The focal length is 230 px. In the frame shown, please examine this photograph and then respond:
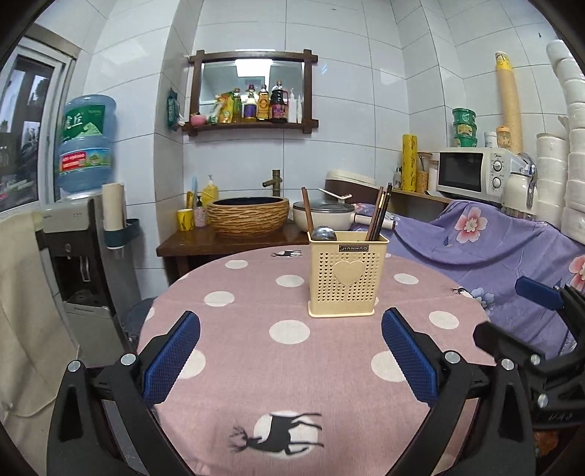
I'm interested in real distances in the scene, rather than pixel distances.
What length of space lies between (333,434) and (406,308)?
1.077 ft

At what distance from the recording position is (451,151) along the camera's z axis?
2.969ft

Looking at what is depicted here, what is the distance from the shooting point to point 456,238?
2.516 ft

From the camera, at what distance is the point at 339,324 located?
0.397 metres

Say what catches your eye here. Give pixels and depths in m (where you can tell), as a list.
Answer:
- white pot (325, 215): 0.924 m
- cream perforated utensil holder (346, 278): 0.396 m
- woven basin (248, 215): 0.889 m
- metal spoon bowl (323, 234): 0.406 m
- round pink dotted table (255, 352): 0.326 m
- water dispenser (81, 234)

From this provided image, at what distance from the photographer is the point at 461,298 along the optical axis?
441 millimetres

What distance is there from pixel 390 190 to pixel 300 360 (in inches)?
14.32

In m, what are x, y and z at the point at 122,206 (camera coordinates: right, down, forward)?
(-0.612, -0.120, 0.647)

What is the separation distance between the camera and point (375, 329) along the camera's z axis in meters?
0.374

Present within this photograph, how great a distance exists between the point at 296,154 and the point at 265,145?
0.194 m

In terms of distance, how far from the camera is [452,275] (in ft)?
2.308

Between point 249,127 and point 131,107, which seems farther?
point 249,127

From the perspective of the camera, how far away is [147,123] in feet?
2.408

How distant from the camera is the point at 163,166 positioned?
0.900 m

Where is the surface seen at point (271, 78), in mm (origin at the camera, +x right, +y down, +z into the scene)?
(-125, -977, 1139)

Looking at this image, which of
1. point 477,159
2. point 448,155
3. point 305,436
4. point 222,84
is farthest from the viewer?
point 222,84

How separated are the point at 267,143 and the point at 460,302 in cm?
120.7

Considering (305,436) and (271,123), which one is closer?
(305,436)
